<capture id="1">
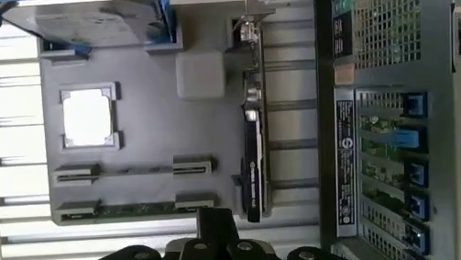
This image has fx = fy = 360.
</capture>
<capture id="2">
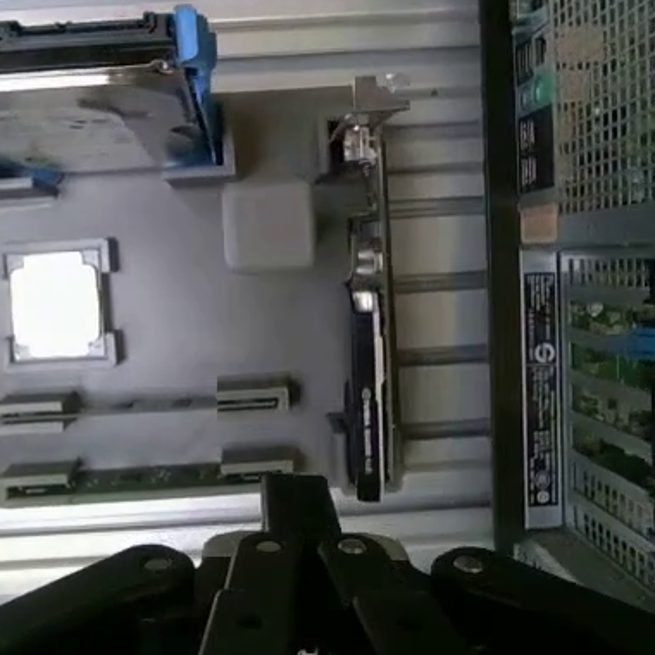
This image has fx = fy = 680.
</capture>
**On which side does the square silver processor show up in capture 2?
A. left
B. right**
A

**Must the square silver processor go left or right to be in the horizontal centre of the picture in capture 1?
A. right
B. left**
A

